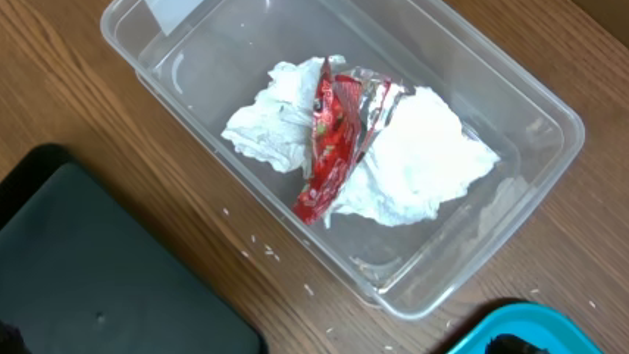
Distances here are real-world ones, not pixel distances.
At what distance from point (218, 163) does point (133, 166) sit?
80 mm

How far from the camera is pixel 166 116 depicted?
0.437m

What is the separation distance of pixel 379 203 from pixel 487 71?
130 mm

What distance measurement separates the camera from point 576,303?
16.81 inches

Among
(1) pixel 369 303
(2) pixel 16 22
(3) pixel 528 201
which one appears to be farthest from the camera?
(2) pixel 16 22

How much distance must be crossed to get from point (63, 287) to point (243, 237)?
6.58 inches

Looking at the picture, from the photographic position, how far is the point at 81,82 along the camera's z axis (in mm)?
439

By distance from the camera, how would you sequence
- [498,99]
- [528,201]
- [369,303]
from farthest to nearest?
[369,303] → [498,99] → [528,201]

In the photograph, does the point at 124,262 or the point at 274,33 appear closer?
the point at 124,262

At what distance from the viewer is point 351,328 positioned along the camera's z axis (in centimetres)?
41.2

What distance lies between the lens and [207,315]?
15.92 inches

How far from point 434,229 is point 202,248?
204 millimetres

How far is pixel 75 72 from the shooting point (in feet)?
1.446

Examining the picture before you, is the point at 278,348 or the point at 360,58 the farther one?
the point at 360,58

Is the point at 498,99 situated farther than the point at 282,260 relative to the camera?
No

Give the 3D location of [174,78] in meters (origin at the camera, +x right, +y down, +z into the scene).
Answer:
(-0.133, -0.093, 0.442)

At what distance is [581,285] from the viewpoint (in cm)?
43.0

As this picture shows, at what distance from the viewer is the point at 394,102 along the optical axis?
1.242 feet

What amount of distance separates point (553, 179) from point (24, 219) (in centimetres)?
43.2

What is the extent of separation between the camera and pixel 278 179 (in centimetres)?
42.5

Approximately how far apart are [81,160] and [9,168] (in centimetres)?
7.1

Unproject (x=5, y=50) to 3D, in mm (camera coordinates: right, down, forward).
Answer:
(-307, -126, 441)

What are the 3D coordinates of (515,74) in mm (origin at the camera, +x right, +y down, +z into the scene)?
(137, -71, 348)
